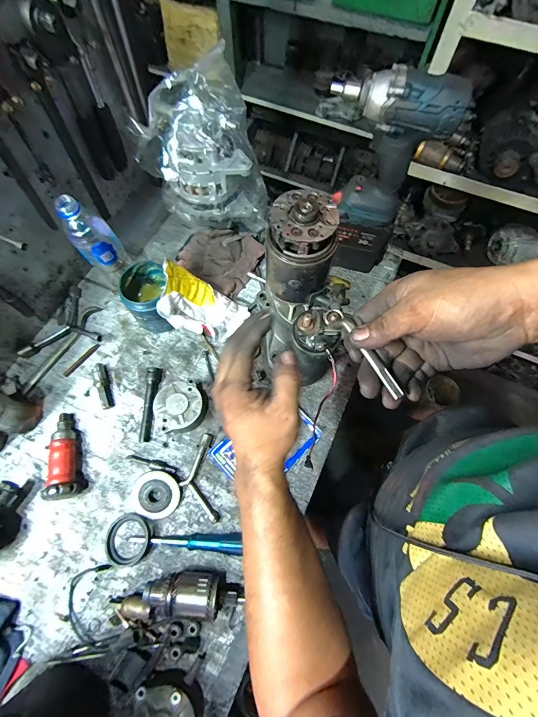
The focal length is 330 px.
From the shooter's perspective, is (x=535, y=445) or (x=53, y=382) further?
(x=53, y=382)

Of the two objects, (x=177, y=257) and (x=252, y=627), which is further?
(x=177, y=257)

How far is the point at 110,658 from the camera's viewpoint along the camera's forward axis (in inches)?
17.35

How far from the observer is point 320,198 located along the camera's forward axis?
34.3 centimetres

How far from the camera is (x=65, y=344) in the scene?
0.618 meters

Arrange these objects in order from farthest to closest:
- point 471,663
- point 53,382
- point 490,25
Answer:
point 490,25 → point 53,382 → point 471,663

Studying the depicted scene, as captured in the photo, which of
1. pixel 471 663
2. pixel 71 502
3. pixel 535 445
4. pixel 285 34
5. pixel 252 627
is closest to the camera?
pixel 471 663

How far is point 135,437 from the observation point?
55.8cm

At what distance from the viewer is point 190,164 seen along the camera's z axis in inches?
22.89

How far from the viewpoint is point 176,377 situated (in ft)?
1.968

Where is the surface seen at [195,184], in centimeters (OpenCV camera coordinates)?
(-13.5, -32.0, 60.4)

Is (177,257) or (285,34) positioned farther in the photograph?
(285,34)

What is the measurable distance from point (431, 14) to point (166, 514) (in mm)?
1325

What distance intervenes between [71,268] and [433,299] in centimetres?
66.2

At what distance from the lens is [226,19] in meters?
1.022

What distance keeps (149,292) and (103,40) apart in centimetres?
37.4

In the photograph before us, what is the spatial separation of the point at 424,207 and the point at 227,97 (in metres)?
1.014

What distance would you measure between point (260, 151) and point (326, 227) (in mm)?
1361

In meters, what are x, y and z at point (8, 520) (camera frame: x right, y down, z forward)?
(-0.391, 0.243, 0.493)

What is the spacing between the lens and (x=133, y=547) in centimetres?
49.4

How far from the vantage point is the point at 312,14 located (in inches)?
37.58

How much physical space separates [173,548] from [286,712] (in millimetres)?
269

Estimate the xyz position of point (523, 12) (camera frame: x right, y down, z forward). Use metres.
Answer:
(0.511, -0.695, 0.660)
